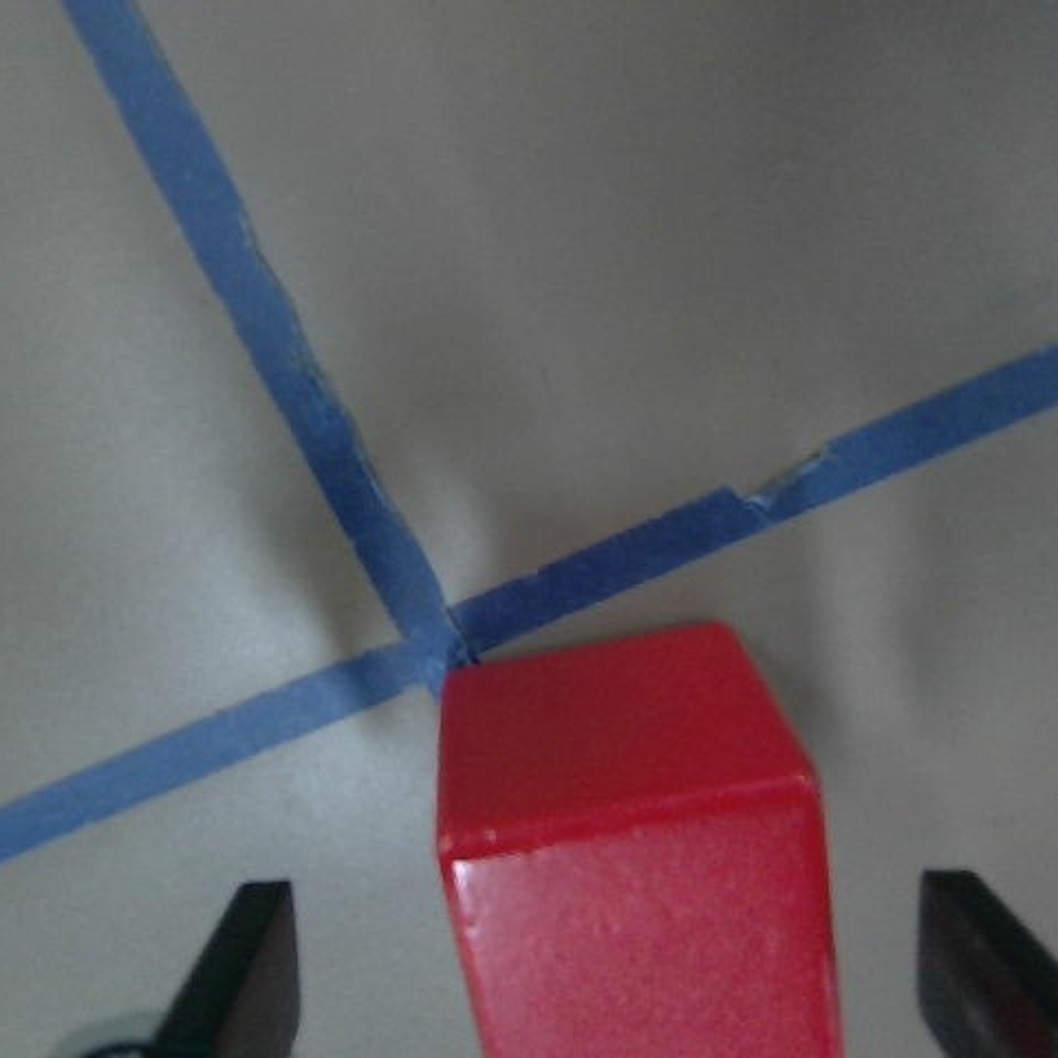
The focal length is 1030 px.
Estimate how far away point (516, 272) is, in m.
0.151
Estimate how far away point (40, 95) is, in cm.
14.2
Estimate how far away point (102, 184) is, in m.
0.146
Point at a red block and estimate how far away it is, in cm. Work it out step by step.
Location: (631, 821)
Edges: (442, 865), (822, 836)
Apparent size = sqrt((822 - 442)^2 + (865 - 836)^2) = 381 px
Actual size: about 4.7 cm
Distance = focal length * actual size / apparent size = 1030 * 4.7 / 381 = 12.7 cm
